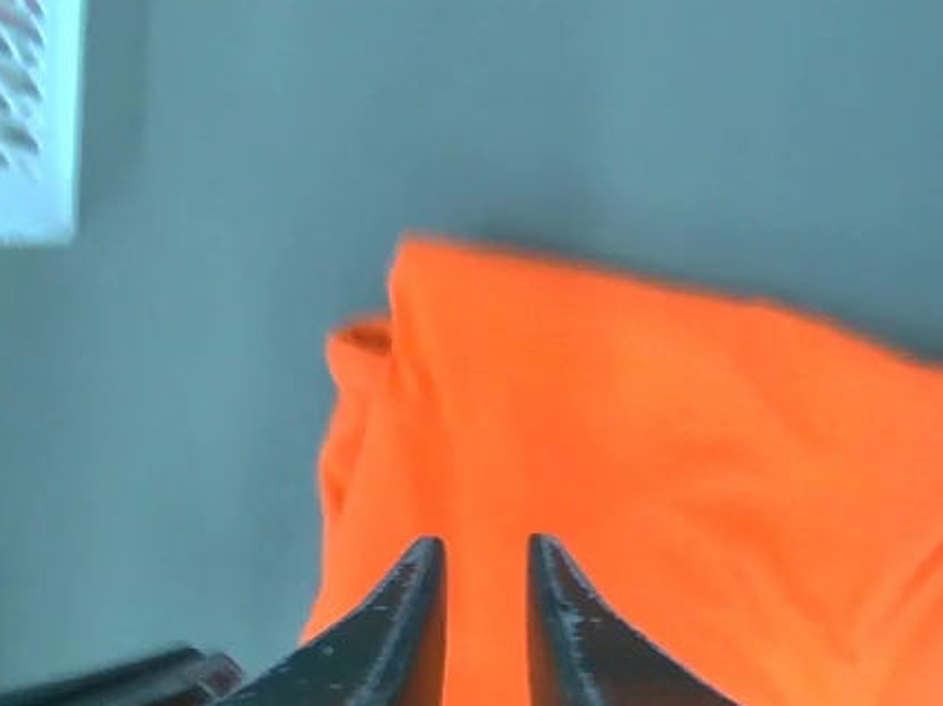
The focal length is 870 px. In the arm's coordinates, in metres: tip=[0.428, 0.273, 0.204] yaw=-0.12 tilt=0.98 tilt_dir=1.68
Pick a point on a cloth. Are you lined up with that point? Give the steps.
Cloth: pixel (840, 521)
Where the gripper would land, going straight down: (635, 524)
Offset right in the picture ≈ 0.066 m
Offset up in the picture ≈ 0.002 m
Picture right, in the arm's axes = (cos(yaw), sin(yaw)) = (cos(-0.12), sin(-0.12)) = (0.993, -0.120)
Picture up, in the arm's axes = (-sin(yaw), cos(yaw)) = (0.120, 0.993)
Move = offset right × picture right + offset up × picture up = 0.066 × (0.993, -0.120) + 0.002 × (0.120, 0.993) = (0.066, -0.006) m
New position = tip + move = (0.428, 0.273) + (0.066, -0.006) = (0.494, 0.267) m
Distance to move = √(0.066² + (-0.006)²) = 0.066 m
Lined up (within 0.02 m)? 0.066 ≥ 0.02, so no
